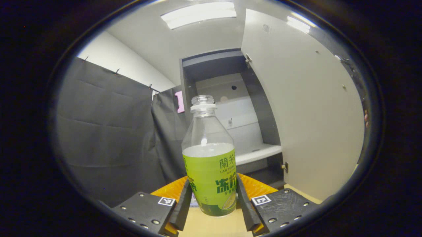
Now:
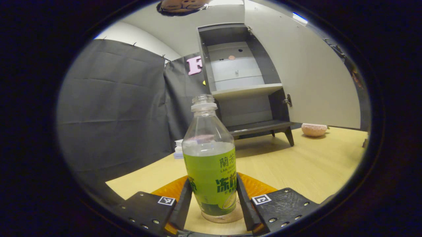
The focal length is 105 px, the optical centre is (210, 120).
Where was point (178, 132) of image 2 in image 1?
[172, 175]
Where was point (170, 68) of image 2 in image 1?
[158, 103]
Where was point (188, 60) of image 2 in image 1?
[176, 93]
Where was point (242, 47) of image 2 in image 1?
[236, 82]
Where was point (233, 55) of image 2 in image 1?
[225, 96]
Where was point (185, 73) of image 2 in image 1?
[174, 110]
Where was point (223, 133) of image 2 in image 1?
moved
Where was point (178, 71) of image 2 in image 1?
[166, 108]
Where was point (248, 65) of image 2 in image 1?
[243, 109]
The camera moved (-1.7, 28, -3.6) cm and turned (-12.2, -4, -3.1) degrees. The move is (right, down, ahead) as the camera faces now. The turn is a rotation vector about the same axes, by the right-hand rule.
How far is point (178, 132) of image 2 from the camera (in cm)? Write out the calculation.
Same point in image 1: (172, 175)
Lens distortion: too large to triangulate
Depth by eye ~ 112.0 cm
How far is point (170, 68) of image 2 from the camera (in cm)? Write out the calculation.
Same point in image 1: (158, 103)
Lens distortion: too large to triangulate
Depth by eye ~ 128.4 cm
